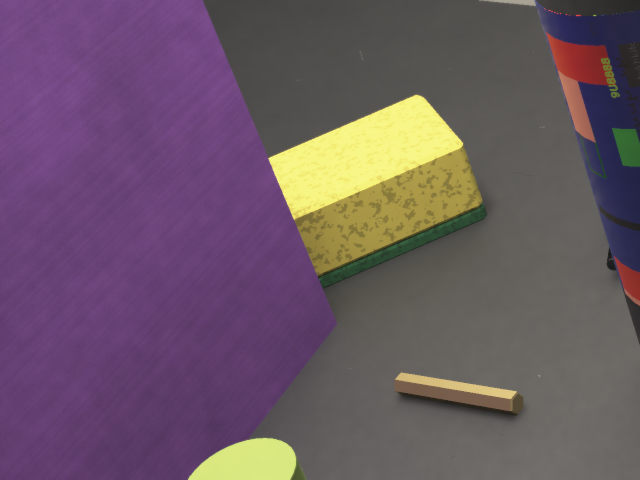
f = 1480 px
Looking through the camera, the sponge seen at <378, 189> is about 65 centimeters away.
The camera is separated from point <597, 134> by 46 centimeters.
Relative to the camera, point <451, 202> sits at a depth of 66 centimeters.
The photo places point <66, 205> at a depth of 50 centimeters.
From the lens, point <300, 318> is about 61 centimeters away.
